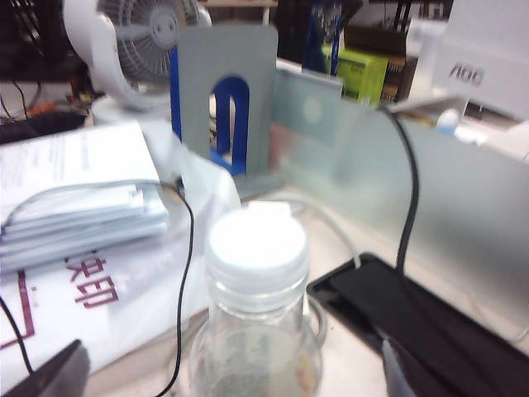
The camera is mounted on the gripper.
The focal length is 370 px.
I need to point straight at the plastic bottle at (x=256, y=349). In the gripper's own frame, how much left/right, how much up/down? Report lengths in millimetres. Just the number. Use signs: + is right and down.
(3, 47)
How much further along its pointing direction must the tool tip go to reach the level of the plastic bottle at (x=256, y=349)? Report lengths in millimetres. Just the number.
33
